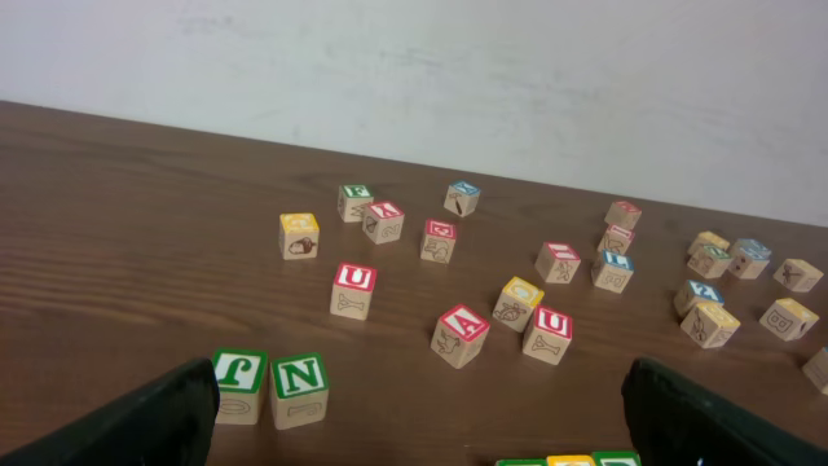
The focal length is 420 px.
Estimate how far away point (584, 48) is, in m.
0.558
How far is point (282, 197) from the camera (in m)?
0.468
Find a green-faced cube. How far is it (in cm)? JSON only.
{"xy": [239, 364], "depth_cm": 24.4}
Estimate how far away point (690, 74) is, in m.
0.590
